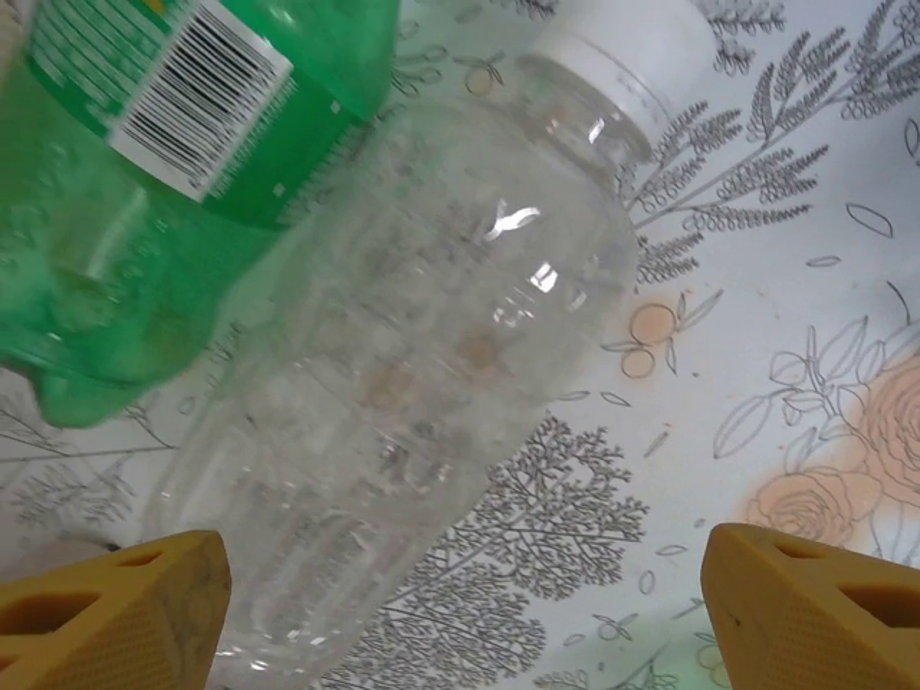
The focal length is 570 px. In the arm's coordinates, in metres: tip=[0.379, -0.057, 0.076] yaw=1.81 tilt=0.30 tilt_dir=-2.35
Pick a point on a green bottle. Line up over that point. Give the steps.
Green bottle: at (130, 173)
Spot straight below the gripper: (503, 422)
Offset right in the picture ~ -0.061 m
Offset up in the picture ~ 0.064 m
Picture right, in the arm's axes = (cos(yaw), sin(yaw)) = (cos(1.81), sin(1.81)) = (-0.237, 0.972)
Picture up, in the arm's axes = (-sin(yaw), cos(yaw)) = (-0.972, -0.237)
Move = offset right * picture right + offset up * picture up = -0.061 * (-0.237, 0.972) + 0.064 * (-0.972, -0.237) = (-0.048, -0.074) m
New position = tip + move = (0.379, -0.057) + (-0.048, -0.074) = (0.331, -0.131) m
Length of the move = sqrt((-0.048)**2 + (-0.074)**2) = 0.088 m
Lined up before moving (within 0.02 m)? 0.088 >= 0.02, so no
